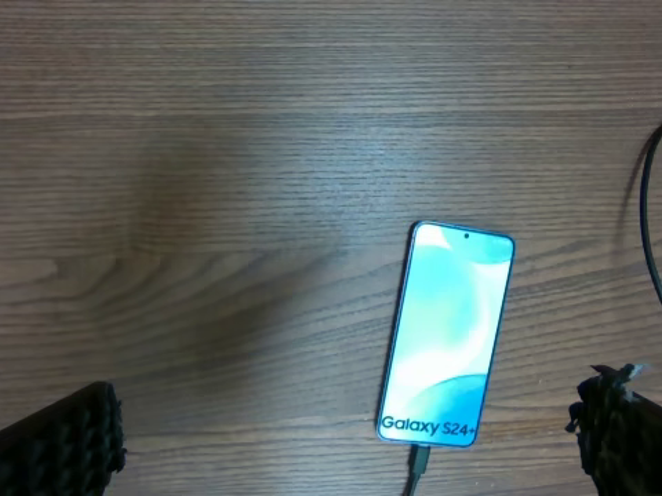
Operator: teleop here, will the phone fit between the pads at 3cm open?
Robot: No.
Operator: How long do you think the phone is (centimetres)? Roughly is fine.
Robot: 16
